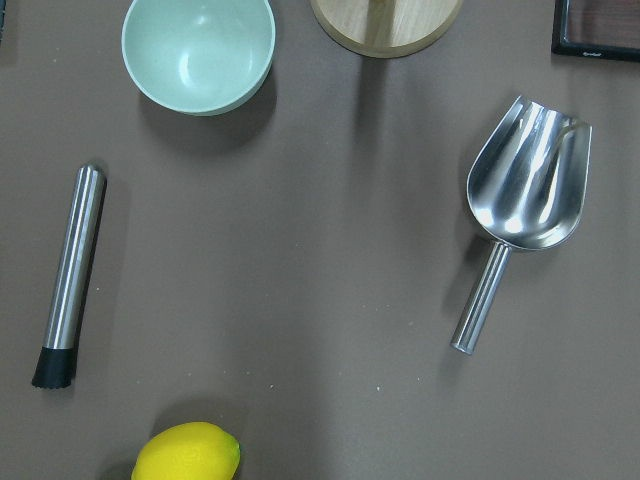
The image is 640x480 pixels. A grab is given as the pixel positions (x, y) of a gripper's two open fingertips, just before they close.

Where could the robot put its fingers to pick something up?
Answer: [[54, 270], [100, 276]]

